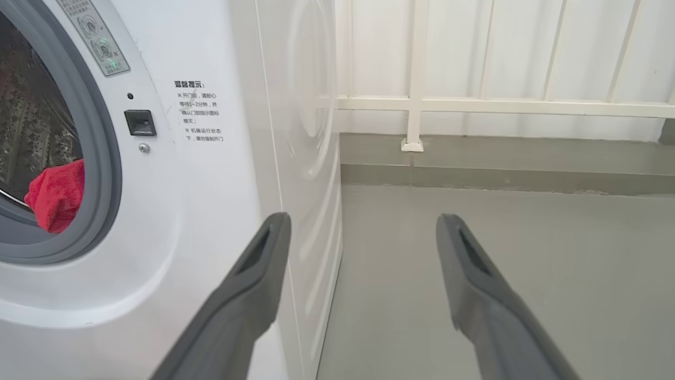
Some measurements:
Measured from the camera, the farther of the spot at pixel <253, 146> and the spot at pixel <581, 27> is the spot at pixel <581, 27>.
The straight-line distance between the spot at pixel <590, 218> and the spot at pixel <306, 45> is 946 mm.
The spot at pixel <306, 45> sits 448 mm from the camera.
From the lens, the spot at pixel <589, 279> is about 781 mm away.
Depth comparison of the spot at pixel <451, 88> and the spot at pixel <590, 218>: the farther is the spot at pixel <451, 88>.
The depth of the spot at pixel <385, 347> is 660 mm.
